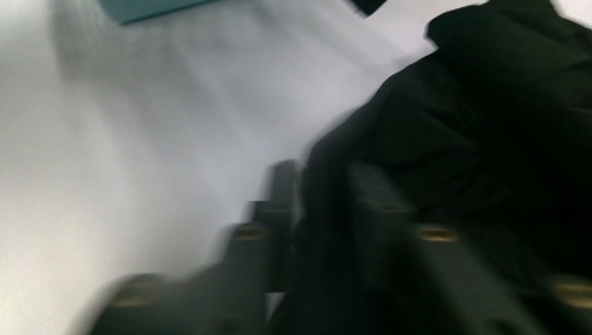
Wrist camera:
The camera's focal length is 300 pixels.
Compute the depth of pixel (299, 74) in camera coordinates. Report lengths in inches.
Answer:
6.5 inches
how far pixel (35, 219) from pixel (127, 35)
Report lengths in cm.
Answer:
12.1 centimeters
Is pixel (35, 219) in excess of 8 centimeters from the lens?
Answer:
yes
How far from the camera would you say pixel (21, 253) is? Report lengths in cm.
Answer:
11.7 centimeters
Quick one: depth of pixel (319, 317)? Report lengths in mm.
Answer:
81 millimeters
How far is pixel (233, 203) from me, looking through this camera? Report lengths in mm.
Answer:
126 millimeters
